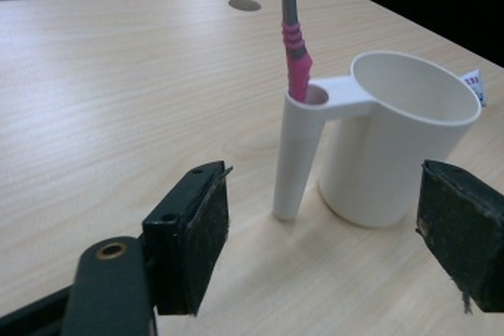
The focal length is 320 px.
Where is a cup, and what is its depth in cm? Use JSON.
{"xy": [397, 139], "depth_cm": 16.6}
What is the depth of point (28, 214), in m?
0.186
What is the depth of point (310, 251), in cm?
20.4
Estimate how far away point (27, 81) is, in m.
0.270
